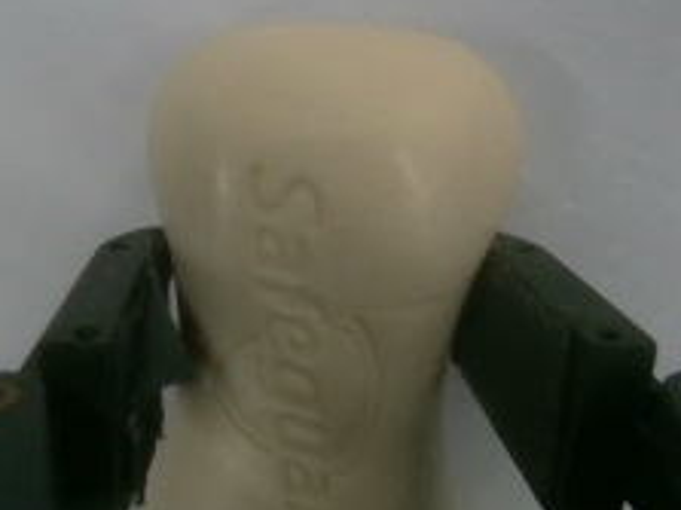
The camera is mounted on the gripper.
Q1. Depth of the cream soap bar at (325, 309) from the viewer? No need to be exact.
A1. 8 centimeters

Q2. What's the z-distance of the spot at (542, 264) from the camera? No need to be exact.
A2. 9 centimeters

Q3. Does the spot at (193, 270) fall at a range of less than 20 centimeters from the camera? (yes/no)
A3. Yes

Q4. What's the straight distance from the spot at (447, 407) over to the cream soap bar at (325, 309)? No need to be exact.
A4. 3 centimeters

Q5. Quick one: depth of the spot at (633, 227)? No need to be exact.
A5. 12 centimeters

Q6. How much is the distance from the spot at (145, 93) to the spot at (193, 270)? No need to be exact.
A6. 4 centimeters

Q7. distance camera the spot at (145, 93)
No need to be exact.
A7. 11 centimeters

